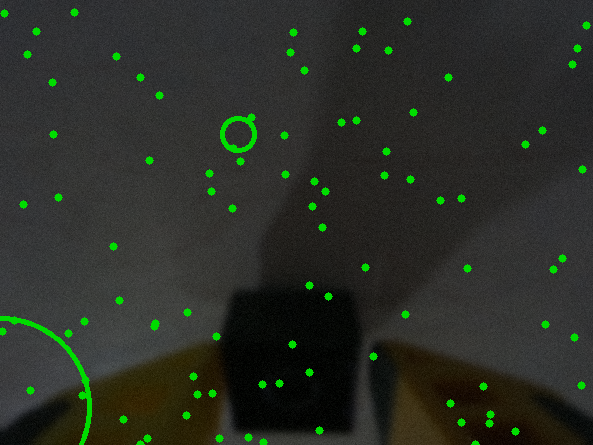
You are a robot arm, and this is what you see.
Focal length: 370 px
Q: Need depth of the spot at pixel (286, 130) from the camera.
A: 0.083 meters, roughly.
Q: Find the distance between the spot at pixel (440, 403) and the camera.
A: Approximately 0.061 meters.
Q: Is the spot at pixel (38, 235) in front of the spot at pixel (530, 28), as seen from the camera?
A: No
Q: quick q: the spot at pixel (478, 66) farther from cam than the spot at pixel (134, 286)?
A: No
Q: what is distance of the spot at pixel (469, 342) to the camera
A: About 0.109 meters.
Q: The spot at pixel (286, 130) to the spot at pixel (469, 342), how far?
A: Looks like 0.083 meters.
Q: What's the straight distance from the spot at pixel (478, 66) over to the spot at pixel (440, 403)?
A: They're about 0.067 meters apart.
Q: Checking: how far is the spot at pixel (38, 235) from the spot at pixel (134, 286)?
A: Roughly 0.028 meters.
